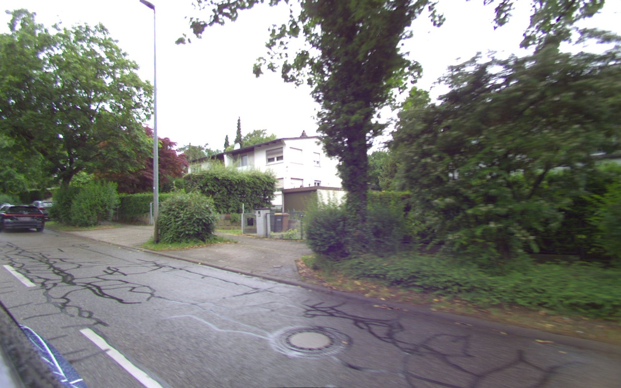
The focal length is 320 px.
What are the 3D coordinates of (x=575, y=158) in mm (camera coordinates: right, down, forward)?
(3630, -449, 4348)

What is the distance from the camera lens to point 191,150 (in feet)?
146

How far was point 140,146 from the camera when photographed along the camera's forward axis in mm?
19904

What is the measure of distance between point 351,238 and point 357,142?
2.11 meters

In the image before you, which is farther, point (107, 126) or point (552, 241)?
point (107, 126)

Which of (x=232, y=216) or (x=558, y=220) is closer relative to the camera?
(x=558, y=220)

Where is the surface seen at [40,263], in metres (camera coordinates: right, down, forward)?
(-6.61, 1.71, 8.03)

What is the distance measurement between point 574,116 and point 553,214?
60.5 inches

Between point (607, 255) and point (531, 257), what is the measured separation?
3.43m

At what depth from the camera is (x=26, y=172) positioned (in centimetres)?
3689

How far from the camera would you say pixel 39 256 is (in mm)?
9188

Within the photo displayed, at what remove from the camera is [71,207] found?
1898 centimetres

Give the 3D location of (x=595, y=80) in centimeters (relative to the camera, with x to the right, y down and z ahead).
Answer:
(382, -144, 426)

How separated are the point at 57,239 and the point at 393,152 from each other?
15.2m

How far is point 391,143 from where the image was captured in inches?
252

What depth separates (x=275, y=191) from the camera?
68.4 ft

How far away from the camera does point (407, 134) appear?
6.07 m

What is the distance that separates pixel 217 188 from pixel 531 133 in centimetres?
1533

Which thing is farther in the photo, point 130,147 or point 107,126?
point 107,126

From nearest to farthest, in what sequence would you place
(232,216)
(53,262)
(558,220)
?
(558,220) < (53,262) < (232,216)

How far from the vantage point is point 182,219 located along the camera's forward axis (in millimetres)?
11472

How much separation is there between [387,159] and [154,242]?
28.8ft

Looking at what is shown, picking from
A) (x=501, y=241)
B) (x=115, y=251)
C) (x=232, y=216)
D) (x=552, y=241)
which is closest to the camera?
(x=501, y=241)
